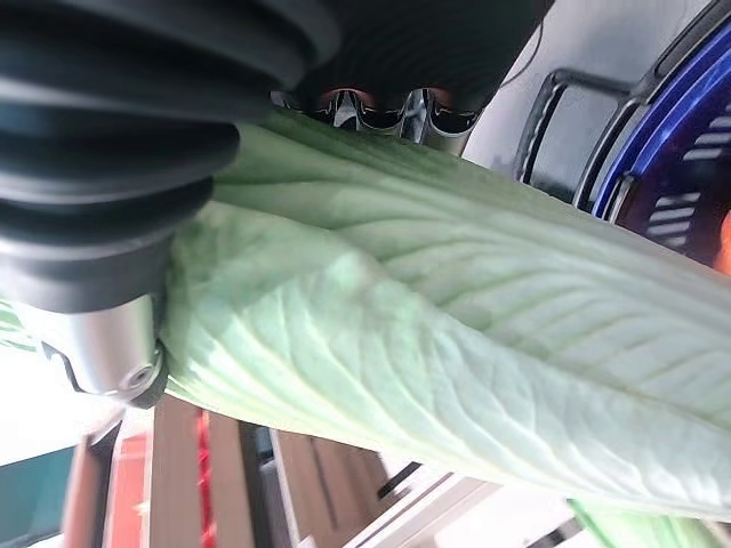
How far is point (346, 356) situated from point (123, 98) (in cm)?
6.3

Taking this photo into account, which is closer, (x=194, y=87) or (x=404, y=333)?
(x=194, y=87)

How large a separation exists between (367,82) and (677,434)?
11.6cm

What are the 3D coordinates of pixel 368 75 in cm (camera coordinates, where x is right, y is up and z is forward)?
(0.4, 4.4, 7.4)

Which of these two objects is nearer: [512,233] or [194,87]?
[194,87]

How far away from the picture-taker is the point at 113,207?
5.2 cm

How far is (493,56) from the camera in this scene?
73 mm

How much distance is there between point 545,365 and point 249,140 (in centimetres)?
9.1

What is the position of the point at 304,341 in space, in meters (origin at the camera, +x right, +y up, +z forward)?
(-0.010, -0.012, 0.084)

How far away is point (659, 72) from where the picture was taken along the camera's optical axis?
0.981 feet

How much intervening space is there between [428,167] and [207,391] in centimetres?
8.2

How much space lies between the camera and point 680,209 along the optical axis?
0.349 meters

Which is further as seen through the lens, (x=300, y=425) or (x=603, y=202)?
(x=603, y=202)

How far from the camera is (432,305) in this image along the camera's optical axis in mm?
87

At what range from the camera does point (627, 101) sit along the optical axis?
12.72 inches

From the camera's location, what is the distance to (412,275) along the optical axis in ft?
0.291

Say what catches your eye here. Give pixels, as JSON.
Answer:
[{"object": "cabbage", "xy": [458, 330]}]

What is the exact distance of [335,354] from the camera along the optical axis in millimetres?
85
